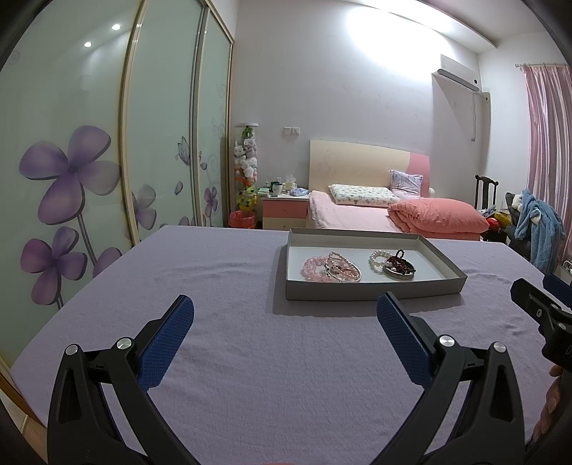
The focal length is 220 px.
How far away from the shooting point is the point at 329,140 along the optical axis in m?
2.195

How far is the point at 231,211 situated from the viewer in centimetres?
241.1

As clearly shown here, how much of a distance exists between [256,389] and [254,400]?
13 mm

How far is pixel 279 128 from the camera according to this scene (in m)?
2.167

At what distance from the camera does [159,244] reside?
1.486 feet

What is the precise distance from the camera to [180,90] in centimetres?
110.2

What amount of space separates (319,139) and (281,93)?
0.656 m

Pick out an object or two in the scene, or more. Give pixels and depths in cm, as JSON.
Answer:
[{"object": "small metal dish", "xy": [393, 265], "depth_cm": 37.9}, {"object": "grey tray", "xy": [372, 292], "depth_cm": 29.7}, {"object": "purple cloth", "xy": [222, 286], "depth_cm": 33.2}]

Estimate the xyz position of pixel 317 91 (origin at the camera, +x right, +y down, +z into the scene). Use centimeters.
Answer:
(34.2, -150.4, 200.6)

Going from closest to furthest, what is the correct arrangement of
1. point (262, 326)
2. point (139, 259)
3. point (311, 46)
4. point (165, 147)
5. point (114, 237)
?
point (262, 326)
point (139, 259)
point (114, 237)
point (165, 147)
point (311, 46)

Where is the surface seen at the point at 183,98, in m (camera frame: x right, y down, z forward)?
(-0.682, -0.899, 1.166)

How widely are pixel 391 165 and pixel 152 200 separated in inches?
90.46

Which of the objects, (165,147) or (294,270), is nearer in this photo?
(294,270)

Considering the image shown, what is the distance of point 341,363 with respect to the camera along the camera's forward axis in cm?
20.4

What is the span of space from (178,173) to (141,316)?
4.140 feet

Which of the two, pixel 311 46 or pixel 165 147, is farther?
pixel 311 46

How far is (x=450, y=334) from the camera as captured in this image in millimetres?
220

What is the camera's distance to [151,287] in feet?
1.013
